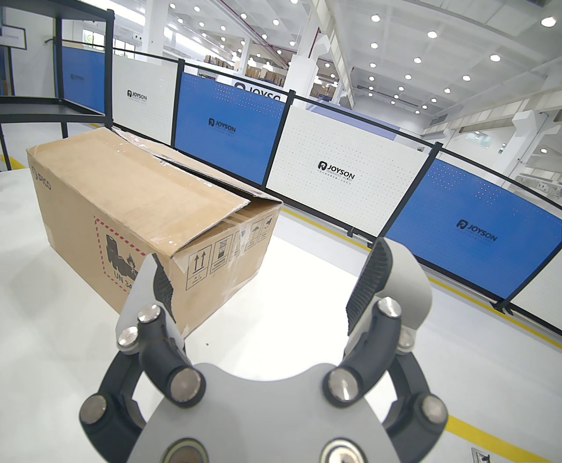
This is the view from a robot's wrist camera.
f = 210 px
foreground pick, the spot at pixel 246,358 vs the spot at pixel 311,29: the spot at pixel 246,358
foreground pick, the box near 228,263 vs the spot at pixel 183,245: the spot at pixel 183,245
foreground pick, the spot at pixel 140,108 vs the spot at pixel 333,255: the spot at pixel 333,255
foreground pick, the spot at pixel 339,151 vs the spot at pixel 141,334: the spot at pixel 141,334
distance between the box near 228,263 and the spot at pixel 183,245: 105 mm
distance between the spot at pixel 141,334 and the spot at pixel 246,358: 269 mm
